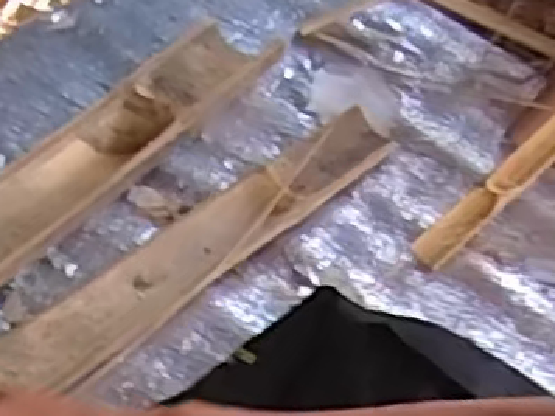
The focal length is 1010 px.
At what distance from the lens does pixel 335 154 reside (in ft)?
3.374

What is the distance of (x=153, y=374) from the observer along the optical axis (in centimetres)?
84.3

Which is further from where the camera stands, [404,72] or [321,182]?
[404,72]

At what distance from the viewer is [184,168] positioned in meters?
1.011

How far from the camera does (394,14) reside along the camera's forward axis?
3.853 feet

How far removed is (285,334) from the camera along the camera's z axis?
74.7 cm

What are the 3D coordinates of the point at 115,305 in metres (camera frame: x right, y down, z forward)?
(-0.141, 0.085, 0.874)

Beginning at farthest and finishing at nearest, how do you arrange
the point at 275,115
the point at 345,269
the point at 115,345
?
1. the point at 275,115
2. the point at 345,269
3. the point at 115,345

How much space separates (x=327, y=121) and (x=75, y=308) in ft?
1.150

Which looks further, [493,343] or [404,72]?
[404,72]

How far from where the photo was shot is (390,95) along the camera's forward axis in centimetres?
109.5

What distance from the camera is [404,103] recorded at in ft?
3.562

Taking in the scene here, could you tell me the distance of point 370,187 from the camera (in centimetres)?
100.8

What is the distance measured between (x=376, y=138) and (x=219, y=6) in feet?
0.833

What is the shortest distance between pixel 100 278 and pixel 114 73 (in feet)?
0.958

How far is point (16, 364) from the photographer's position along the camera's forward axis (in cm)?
82.8

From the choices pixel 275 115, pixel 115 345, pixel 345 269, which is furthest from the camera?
pixel 275 115

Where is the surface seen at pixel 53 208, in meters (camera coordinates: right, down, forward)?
(-0.214, 0.001, 0.955)

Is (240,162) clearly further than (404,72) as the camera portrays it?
No

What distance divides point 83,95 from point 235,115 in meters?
0.162

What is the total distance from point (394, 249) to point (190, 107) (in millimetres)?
253

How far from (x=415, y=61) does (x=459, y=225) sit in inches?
9.92

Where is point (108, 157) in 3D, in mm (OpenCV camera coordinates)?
(-167, -50, 986)
